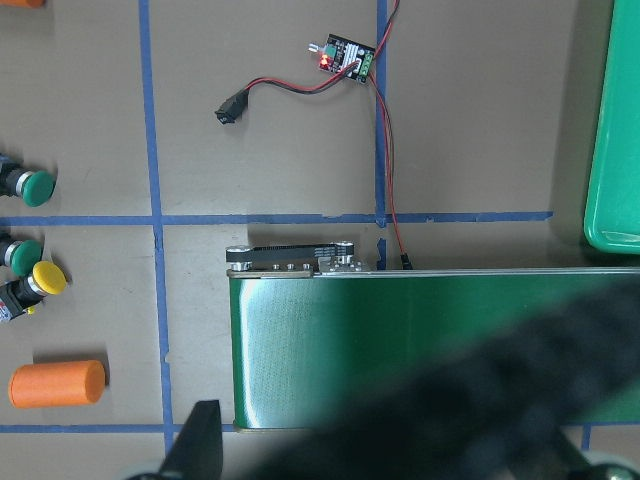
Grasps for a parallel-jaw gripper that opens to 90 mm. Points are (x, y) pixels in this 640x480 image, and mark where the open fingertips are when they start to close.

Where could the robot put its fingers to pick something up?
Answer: [[211, 92], [251, 126]]

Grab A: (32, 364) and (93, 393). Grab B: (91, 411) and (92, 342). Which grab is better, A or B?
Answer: B

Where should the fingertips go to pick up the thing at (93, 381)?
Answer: [[51, 348], [74, 408]]

